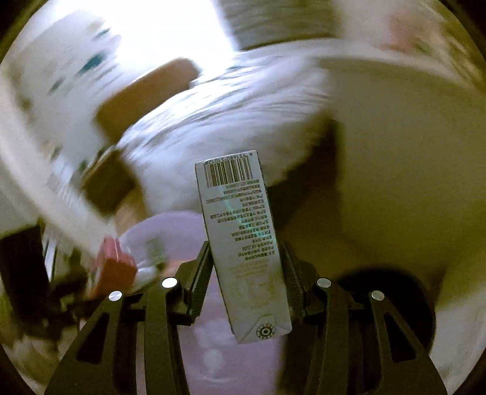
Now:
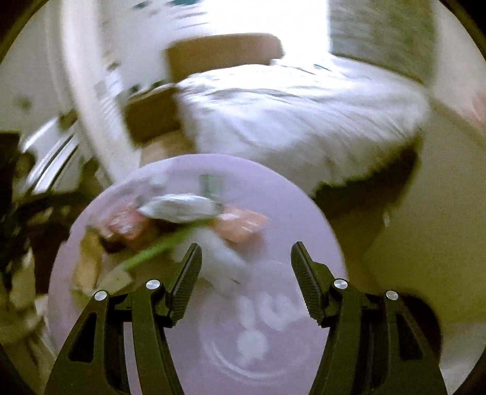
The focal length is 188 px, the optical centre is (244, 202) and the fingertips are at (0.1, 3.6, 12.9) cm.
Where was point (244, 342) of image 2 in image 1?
[207, 358]
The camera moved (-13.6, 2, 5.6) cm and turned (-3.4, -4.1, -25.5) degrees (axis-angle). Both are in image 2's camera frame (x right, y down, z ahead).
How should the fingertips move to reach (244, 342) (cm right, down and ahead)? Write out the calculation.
In image 1: (207, 358)
Lens distortion: too large to triangulate
Depth by eye ≈ 17.5 cm
Right of the camera ≈ 0.0 cm
Down from the camera ≈ 16.3 cm
From the fingertips = (right, down, depth) − fingertips = (0.0, 16.3, 17.5) − (0.1, 3.6, 12.9) = (-0.1, 12.7, 4.6) cm
Between the fingers? no
